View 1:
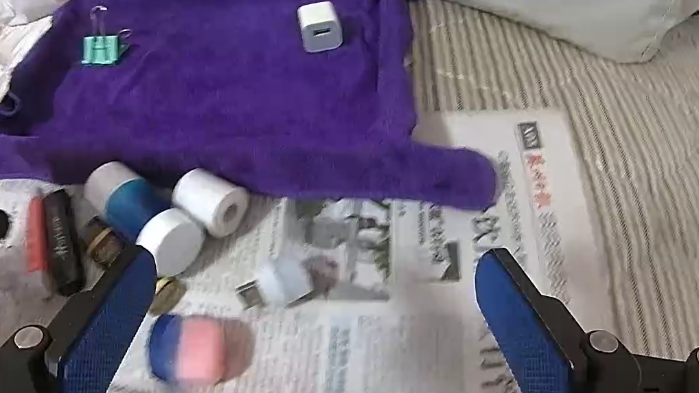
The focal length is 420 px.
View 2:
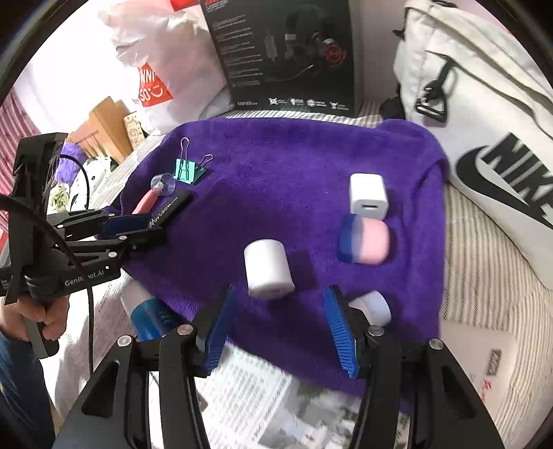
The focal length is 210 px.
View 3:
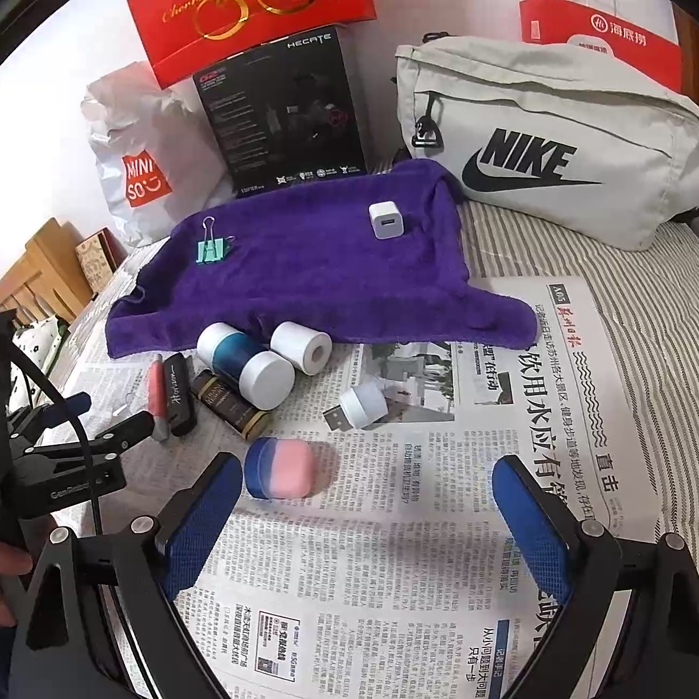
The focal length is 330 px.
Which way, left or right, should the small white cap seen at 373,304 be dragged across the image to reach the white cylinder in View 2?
Left

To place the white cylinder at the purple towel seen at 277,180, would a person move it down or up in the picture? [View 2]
Up

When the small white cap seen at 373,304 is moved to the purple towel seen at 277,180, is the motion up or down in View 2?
Up

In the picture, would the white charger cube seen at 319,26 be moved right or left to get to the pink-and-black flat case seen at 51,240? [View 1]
Left

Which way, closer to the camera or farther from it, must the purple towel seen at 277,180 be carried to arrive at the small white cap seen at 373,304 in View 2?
Closer

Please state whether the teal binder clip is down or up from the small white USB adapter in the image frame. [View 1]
Up

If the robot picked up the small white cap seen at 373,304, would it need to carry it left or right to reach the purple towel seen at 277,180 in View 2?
Left

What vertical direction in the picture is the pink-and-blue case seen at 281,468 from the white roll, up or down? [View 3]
Down

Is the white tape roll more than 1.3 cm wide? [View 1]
Yes

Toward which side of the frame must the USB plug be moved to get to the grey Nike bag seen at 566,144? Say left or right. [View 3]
Right

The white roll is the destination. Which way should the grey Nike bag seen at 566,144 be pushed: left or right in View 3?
Left

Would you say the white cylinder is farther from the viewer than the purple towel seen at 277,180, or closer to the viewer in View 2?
Closer

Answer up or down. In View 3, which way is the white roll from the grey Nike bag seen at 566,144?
Down

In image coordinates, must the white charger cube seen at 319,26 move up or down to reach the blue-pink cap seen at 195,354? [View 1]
Down

